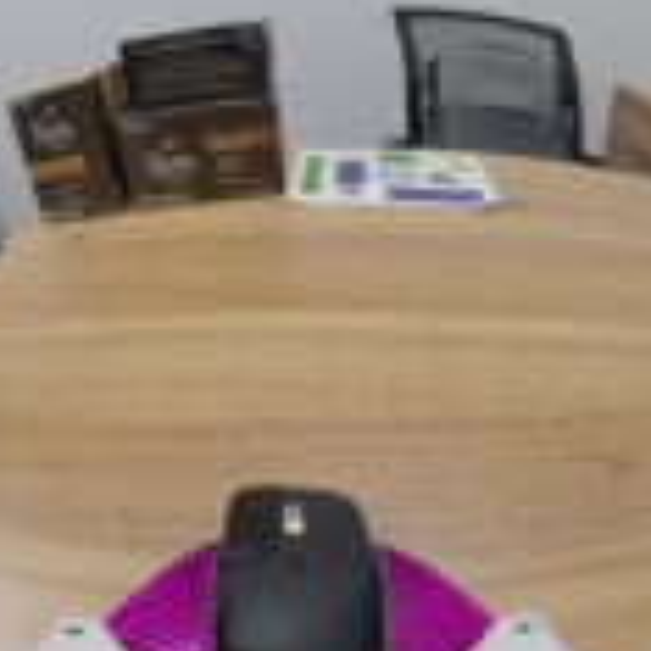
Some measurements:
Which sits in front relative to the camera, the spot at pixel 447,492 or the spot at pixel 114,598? The spot at pixel 114,598.
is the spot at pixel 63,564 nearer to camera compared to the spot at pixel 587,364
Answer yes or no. Yes.
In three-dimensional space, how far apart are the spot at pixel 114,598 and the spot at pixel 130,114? About 398 millimetres.
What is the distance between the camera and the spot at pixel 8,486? About 223 millimetres.
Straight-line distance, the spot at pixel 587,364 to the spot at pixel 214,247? About 297 millimetres.
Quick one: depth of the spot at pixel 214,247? About 394 millimetres.
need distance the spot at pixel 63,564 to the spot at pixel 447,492 About 193 millimetres.
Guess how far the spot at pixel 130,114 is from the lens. About 398 millimetres.
